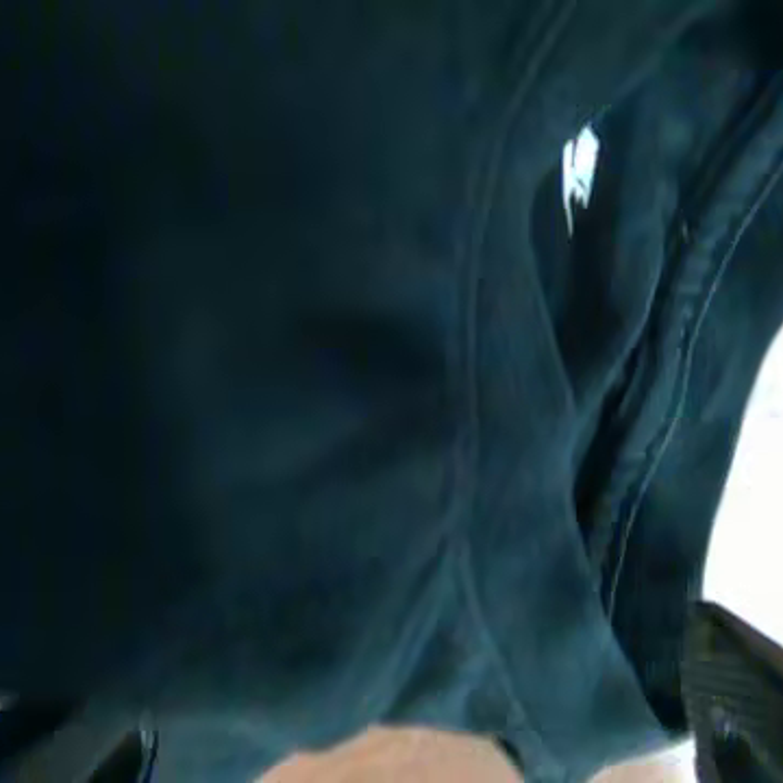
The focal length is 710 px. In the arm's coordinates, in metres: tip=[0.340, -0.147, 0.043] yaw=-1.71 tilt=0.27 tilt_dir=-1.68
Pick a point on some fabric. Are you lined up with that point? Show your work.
Fabric: at (235, 442)
Spot straight below the gripper: (378, 486)
Gap right in the picture ~ -0.024 m
Gap up in the picture ~ 0.013 m
Picture right, in the arm's axes = (cos(yaw), sin(yaw)) = (cos(-1.71), sin(-1.71)) = (-0.139, -0.990)
Picture up, in the arm's axes = (-sin(yaw), cos(yaw)) = (0.990, -0.139)
Move = gap right * picture right + gap up * picture up = -0.024 * (-0.139, -0.990) + 0.013 * (0.990, -0.139) = (0.016, 0.022) m
Target = tip + move = (0.340, -0.147) + (0.016, 0.022) = (0.356, -0.125) m
Distance to move = sqrt(0.016**2 + 0.022**2) = 0.027 m
Lined up (within 0.02 m)? 0.027 >= 0.02, so no
